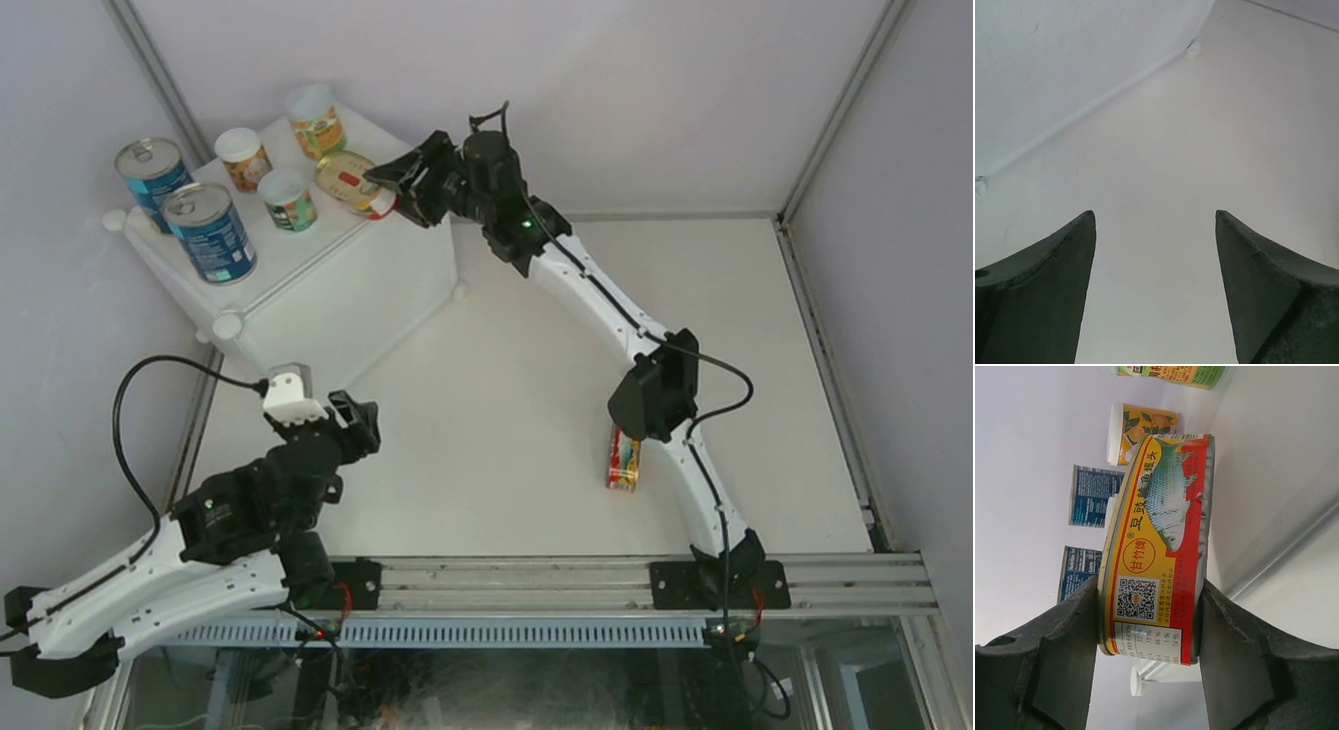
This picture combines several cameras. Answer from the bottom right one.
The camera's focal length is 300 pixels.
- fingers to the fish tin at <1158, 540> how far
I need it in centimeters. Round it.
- That's about 3 centimeters.
